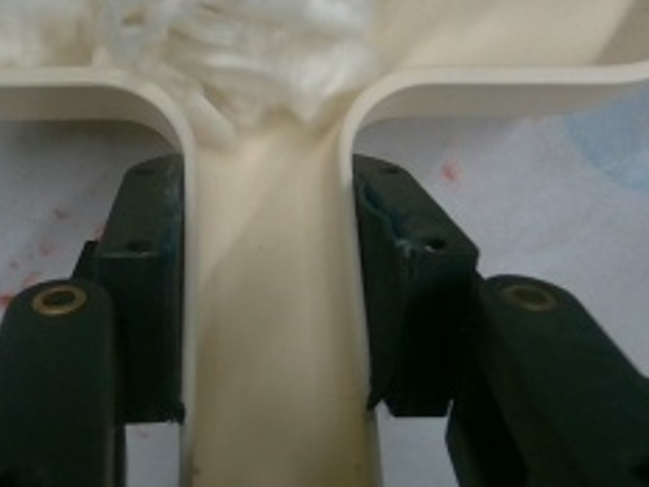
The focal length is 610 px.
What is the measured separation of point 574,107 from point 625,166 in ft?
0.144

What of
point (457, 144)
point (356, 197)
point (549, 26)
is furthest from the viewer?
point (457, 144)

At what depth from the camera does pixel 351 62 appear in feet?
0.336

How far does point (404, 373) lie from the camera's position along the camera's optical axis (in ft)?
0.262

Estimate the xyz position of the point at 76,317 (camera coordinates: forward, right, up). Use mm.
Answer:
(62, -26, -8)

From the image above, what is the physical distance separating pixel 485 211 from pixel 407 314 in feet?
0.234

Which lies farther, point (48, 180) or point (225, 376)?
point (48, 180)

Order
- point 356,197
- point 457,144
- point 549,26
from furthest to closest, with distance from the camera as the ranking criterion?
point 457,144
point 549,26
point 356,197

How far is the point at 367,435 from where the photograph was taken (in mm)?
88

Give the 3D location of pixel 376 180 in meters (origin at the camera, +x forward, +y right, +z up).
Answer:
(0.093, 0.007, 0.009)

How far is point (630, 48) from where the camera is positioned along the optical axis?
0.114 m

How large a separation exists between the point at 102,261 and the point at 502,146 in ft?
0.334

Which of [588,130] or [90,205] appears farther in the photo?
[588,130]

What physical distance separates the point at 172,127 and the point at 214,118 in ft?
0.034

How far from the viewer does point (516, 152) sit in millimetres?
143

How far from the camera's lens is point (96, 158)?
0.125 m

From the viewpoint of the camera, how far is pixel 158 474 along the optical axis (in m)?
0.127

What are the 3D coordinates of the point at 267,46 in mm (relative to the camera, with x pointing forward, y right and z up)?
(99, -10, 32)

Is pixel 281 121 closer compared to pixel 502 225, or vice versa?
pixel 281 121

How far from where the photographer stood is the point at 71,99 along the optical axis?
8.8 centimetres

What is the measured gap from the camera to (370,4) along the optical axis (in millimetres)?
108

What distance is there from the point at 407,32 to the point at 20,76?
6.7 cm

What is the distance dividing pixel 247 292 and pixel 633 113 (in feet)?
0.338
